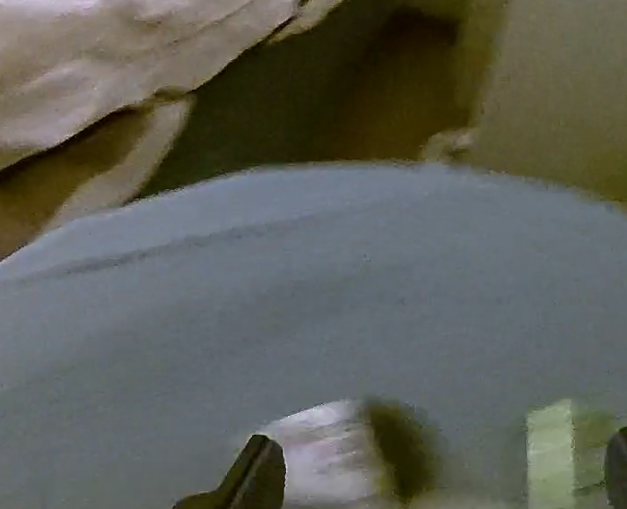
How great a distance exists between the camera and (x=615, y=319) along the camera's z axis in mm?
198

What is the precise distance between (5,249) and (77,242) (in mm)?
190

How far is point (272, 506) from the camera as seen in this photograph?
3.98 inches

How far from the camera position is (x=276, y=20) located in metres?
0.68

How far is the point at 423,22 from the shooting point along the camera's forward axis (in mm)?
1661

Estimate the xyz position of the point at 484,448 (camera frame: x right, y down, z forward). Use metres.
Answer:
(0.052, 0.061, 0.158)

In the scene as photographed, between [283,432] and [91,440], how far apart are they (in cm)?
5.9

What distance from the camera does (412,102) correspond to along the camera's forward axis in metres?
1.32

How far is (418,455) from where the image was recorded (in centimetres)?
15.6

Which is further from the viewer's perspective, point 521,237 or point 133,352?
point 521,237

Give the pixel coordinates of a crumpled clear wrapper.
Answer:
(332, 474)

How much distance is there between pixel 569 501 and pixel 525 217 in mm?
139

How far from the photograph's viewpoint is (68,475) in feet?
0.46

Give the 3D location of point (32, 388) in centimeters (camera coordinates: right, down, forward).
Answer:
(-9.3, 3.9, 15.8)

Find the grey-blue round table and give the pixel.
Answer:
(368, 277)

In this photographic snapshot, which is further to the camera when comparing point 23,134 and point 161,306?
point 23,134

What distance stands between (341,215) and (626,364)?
0.420ft

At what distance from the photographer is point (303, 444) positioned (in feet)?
0.47

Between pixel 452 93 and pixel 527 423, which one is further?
pixel 452 93
